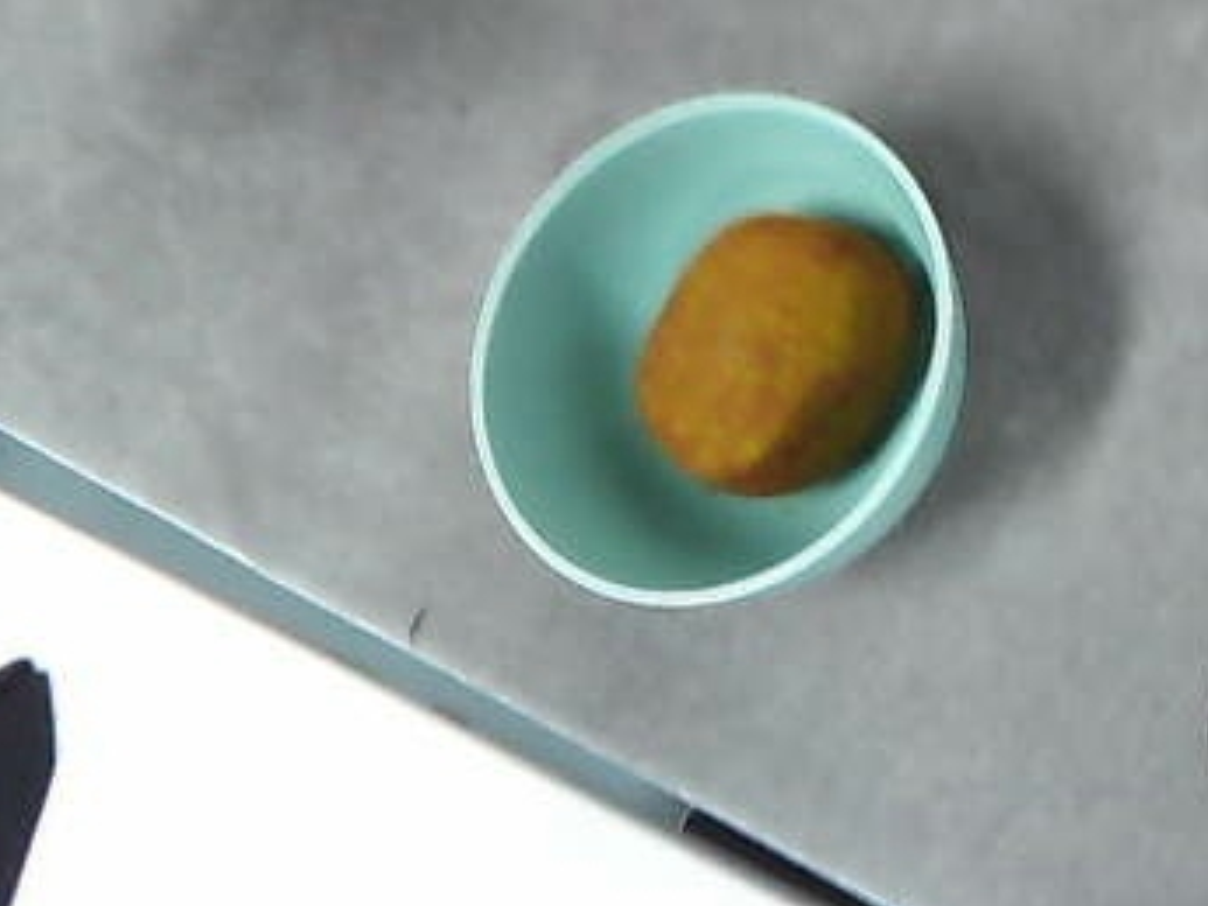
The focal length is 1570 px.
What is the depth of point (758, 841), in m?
0.371
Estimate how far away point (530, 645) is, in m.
0.416
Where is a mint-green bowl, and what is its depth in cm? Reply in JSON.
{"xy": [593, 494], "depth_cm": 37.8}
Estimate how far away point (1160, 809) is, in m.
0.326
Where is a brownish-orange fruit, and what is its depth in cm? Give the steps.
Location: (782, 348)
Edges: (716, 484), (846, 224)
Apparent span = √((846 - 716)² + (484 - 224)²) = 291 px
True span ≈ 6.7 cm
Distance from the camera = focal length × true span / apparent span = 1570 × 6.7 / 291 = 36.1 cm
